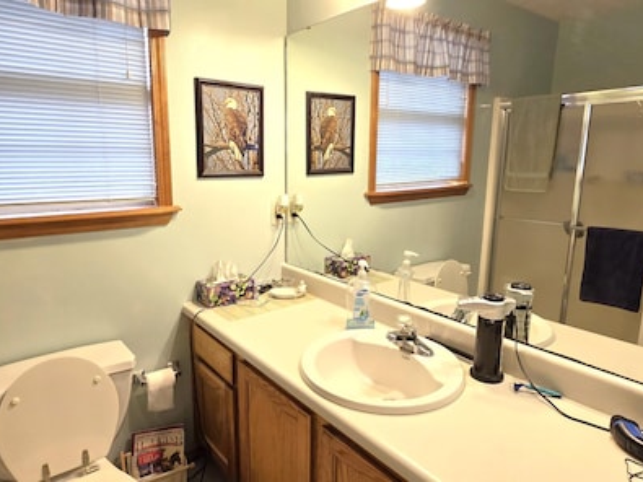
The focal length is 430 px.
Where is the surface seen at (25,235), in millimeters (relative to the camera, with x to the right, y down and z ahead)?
(-1040, -20, 1452)

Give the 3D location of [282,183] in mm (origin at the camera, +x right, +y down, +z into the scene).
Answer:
(-196, -280, 2086)

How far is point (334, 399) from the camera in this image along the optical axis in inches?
44.3

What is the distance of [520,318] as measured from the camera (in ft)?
4.31

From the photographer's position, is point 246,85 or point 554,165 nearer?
point 554,165

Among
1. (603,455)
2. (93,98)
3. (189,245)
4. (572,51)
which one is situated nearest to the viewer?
(603,455)

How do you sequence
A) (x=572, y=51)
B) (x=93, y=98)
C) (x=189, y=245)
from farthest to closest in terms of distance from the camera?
(x=189, y=245) → (x=93, y=98) → (x=572, y=51)

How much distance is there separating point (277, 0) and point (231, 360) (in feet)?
5.15

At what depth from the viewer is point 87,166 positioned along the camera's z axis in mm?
1578

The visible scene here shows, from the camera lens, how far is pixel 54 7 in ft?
4.37

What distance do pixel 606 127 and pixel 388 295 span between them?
0.90 meters

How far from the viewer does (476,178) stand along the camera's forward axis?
1471 mm

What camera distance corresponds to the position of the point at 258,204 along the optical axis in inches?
79.6

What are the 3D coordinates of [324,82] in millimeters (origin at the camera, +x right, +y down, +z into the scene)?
(9, -727, 1979)

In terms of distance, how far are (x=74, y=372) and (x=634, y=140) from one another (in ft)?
5.79

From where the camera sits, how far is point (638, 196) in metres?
1.12

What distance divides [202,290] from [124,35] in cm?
105

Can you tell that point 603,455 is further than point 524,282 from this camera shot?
No

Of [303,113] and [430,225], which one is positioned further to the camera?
[303,113]

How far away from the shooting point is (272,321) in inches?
66.6

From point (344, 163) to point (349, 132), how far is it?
0.46 feet

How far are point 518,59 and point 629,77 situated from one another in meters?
0.31

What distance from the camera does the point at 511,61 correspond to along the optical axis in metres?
1.35
